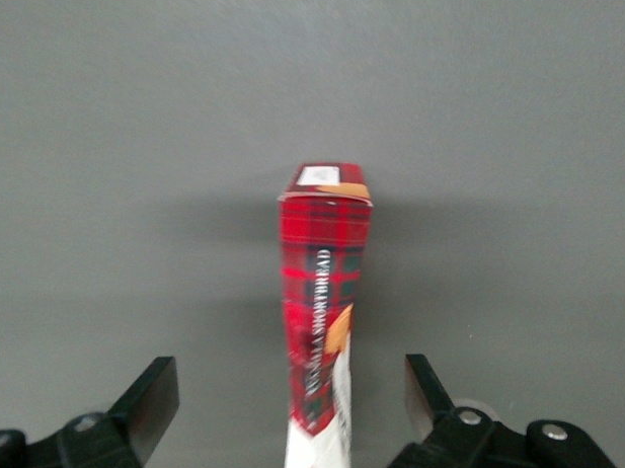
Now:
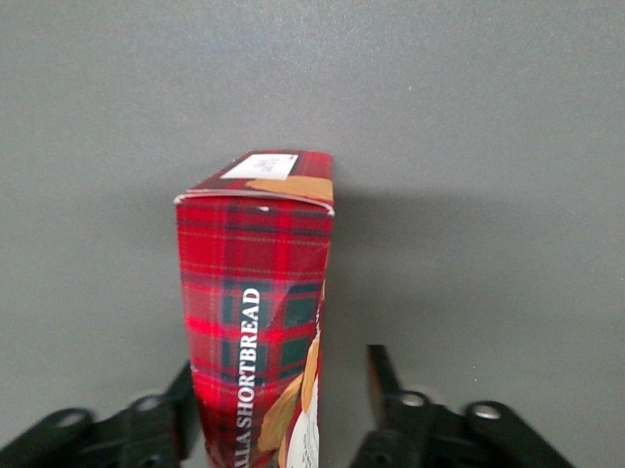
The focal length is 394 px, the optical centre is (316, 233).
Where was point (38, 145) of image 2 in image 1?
[147, 162]
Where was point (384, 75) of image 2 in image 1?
[399, 107]
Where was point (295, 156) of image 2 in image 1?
[336, 168]
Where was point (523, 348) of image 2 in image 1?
[510, 314]
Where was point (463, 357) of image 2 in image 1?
[463, 320]
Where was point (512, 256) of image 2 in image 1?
[499, 241]
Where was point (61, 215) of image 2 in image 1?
[160, 213]
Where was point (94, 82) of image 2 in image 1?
[189, 117]
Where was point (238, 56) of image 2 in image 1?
[292, 96]
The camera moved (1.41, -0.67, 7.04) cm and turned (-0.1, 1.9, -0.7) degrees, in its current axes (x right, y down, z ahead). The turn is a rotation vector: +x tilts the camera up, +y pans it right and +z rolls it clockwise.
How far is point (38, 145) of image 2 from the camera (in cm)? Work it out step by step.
Match in image 1: (147, 162)
Lens distortion: small
Corrected for the turn = (147, 162) rotated by (0.1, -1.9, 0.7) degrees = (132, 158)
Shift in x = 132 - 38 = 94 px
Pixels from centre = 132 - 316 = -184 px
Depth = (focal length * move right - pixels from centre * move ahead) / shift = (394 * 1.41 - (-184) * 7.04) / 94 = (555.54 - (-1295.36)) / 94 = 1850.9 / 94 = 19.7 cm
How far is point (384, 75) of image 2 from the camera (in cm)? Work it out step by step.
Match in image 1: (399, 107)
Lens distortion: small
Corrected for the turn = (399, 107) rotated by (0.1, -1.9, 0.7) degrees = (387, 108)
Shift in y = 108 - 75 = 33 px
Pixels from centre = 108 - 233 = -125 px
Depth = (focal length * move down - pixels from centre * move ahead) / shift = (394 * (-0.67) - (-125) * 7.04) / 33 = (-263.98 - (-880)) / 33 = 616.02 / 33 = 18.7 cm
